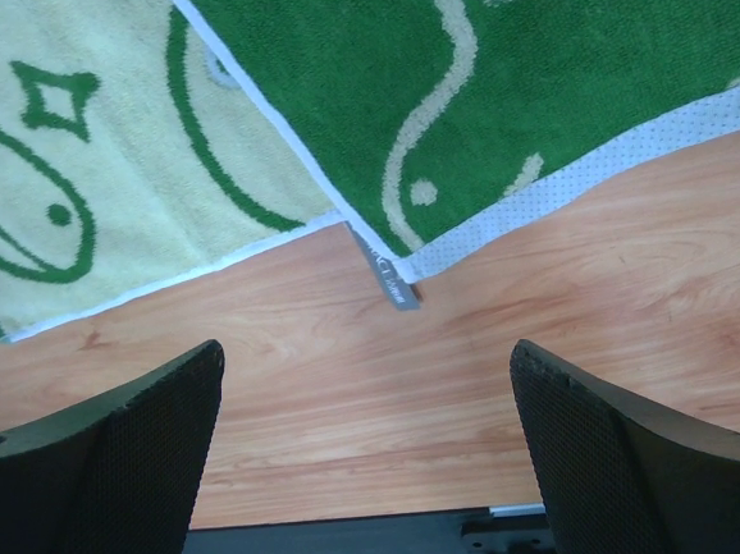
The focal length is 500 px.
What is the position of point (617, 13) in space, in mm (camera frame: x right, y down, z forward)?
(79, -84, 158)

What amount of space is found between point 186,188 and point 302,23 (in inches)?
3.62

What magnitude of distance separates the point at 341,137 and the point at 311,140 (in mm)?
12

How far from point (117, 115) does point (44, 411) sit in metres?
0.25

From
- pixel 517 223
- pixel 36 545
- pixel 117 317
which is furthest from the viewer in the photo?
pixel 117 317

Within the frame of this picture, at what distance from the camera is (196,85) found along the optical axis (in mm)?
196

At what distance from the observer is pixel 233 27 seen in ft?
0.58

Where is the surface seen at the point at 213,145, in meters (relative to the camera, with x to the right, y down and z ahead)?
(-0.066, -0.056, 0.210)

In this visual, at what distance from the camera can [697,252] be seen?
8.20 inches

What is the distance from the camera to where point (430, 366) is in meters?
0.27

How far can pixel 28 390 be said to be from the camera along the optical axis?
1.096 ft

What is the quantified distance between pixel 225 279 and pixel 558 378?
0.18 m

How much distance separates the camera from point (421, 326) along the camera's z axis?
0.831ft

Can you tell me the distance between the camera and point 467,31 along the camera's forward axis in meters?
0.17

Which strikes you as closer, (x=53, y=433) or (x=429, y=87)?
(x=53, y=433)

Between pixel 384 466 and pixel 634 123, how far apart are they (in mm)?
249

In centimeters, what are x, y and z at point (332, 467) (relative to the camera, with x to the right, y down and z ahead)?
(-2.6, 13.0, 33.5)

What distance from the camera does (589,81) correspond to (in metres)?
0.17

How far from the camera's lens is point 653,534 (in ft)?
0.24

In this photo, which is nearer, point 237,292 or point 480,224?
point 480,224

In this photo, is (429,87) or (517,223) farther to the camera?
(517,223)

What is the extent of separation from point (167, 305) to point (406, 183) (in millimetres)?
152

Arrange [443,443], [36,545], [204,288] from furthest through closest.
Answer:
[443,443], [204,288], [36,545]
